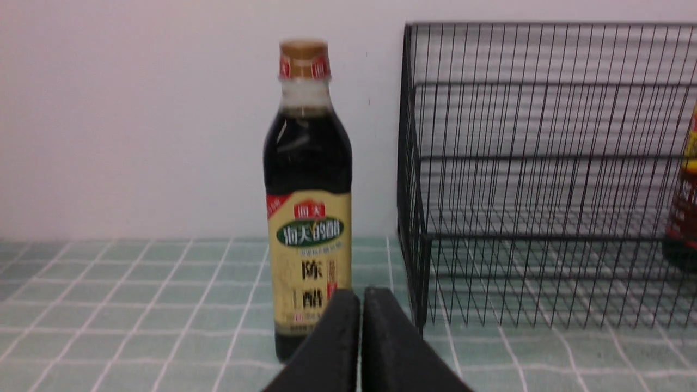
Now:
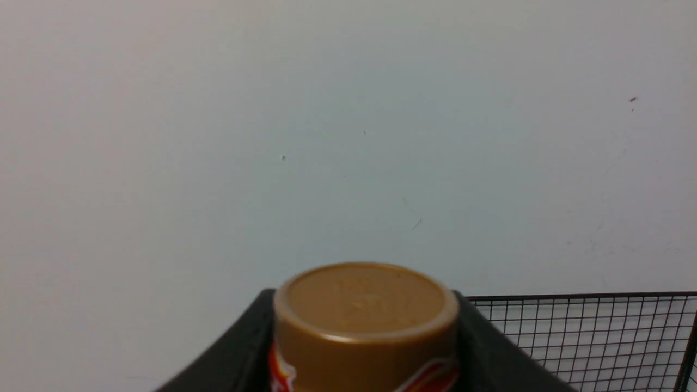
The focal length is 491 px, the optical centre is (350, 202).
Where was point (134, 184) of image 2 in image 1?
out of view
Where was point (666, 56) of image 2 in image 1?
out of view
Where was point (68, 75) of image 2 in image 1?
out of view
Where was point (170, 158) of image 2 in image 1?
out of view
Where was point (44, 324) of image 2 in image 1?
[239, 24]
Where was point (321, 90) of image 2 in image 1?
out of view
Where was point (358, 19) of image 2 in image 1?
out of view
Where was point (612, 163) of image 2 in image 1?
out of view
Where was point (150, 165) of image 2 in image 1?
out of view
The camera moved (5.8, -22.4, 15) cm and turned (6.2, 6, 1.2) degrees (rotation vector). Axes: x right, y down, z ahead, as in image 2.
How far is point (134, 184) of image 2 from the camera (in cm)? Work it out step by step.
Same point in image 1: out of view, so can't triangulate
Estimated depth: about 35.7 cm
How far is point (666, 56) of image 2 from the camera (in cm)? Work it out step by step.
Same point in image 1: out of view, so can't triangulate
Estimated depth: about 37.7 cm
